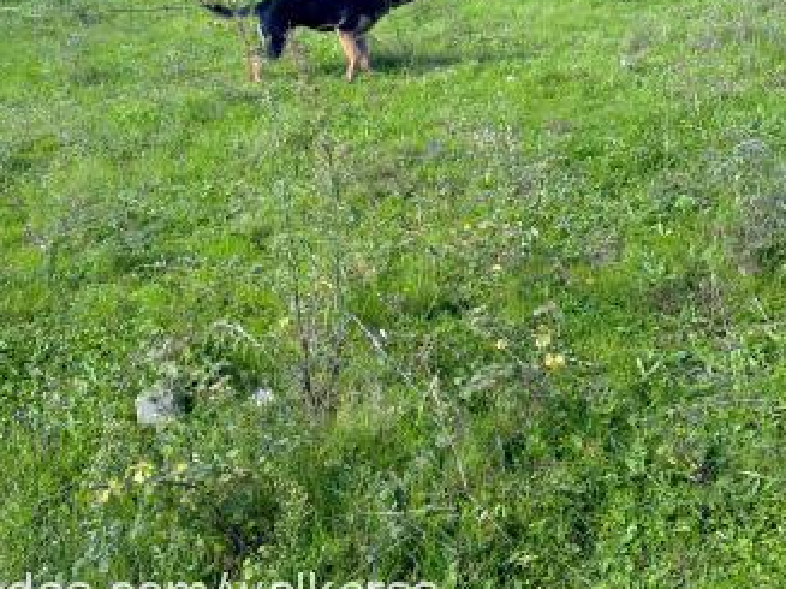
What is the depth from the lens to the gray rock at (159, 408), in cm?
382.2
